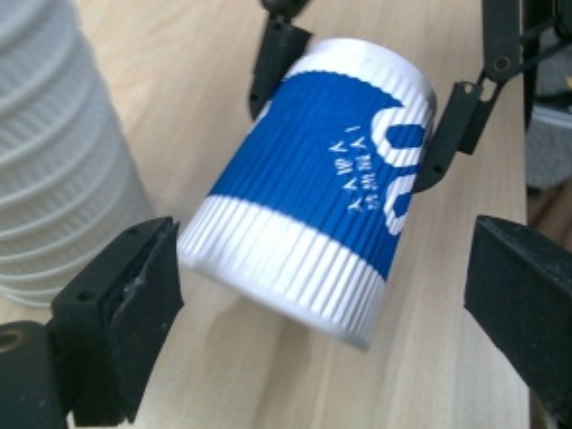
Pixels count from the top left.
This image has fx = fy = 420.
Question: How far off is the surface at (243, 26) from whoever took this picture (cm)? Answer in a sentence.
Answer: It's roughly 30.6 centimeters from the lens.

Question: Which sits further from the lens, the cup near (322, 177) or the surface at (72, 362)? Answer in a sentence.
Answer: The cup near (322, 177) lies farther out.

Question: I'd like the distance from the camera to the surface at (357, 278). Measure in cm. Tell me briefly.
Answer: About 11.8 centimeters.

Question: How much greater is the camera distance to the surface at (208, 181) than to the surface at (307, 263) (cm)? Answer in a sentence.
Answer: The surface at (208, 181) sits 11.3 centimeters further back.

